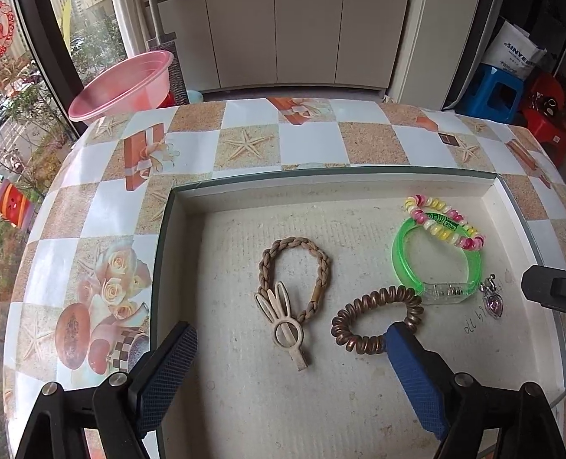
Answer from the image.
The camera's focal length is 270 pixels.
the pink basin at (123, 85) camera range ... 78 centimetres
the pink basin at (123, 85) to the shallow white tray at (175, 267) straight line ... 100 centimetres
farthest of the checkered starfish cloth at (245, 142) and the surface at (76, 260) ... the checkered starfish cloth at (245, 142)
